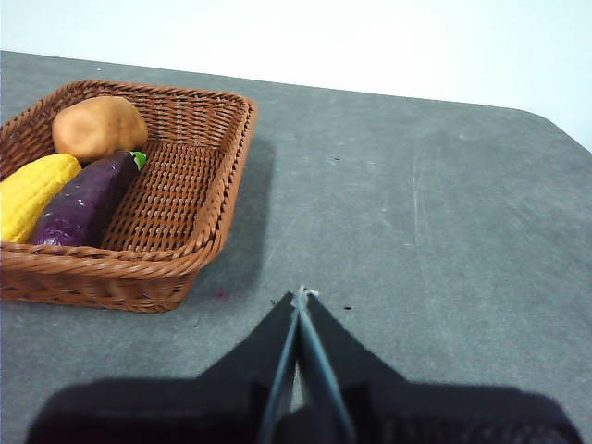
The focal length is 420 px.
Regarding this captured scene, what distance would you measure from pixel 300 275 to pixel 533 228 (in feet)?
0.83

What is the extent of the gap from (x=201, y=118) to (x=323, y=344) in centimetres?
39.7

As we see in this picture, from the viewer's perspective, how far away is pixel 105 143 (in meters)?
0.36

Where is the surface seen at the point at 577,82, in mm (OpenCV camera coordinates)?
(463, -233, 705)

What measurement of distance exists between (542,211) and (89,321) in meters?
0.43

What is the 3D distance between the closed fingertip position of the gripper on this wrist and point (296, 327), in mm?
27

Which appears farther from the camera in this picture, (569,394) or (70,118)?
(70,118)

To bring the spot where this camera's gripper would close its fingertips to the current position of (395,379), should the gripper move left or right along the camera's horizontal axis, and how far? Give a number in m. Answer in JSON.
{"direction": "right", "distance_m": 0.018}

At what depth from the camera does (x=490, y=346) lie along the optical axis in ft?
0.93

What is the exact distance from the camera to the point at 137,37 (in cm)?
68.8

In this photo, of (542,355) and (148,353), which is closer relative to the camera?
(148,353)

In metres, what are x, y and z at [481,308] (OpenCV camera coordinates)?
(0.133, 0.066, 0.313)

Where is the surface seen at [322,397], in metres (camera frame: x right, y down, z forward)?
(0.004, 0.037, 0.089)

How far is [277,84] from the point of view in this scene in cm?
71.7

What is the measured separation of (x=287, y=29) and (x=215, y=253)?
1.798ft

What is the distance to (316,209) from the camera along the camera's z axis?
15.85 inches

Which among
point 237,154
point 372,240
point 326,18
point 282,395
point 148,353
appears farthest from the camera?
point 326,18

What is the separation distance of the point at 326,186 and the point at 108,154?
0.21 m

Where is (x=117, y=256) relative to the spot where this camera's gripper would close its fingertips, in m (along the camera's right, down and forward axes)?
(-0.097, -0.007, 0.087)

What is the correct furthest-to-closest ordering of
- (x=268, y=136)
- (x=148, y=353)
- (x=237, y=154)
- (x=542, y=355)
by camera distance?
1. (x=268, y=136)
2. (x=237, y=154)
3. (x=542, y=355)
4. (x=148, y=353)

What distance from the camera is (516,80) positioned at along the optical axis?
0.71 metres

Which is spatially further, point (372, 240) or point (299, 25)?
point (299, 25)

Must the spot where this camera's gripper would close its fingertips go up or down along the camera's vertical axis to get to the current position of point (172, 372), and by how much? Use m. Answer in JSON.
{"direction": "down", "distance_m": 0.061}

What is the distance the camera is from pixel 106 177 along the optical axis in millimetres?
311

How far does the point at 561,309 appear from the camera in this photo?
1.058 feet

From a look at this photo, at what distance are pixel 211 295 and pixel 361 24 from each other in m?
0.55

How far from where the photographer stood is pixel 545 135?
643 mm
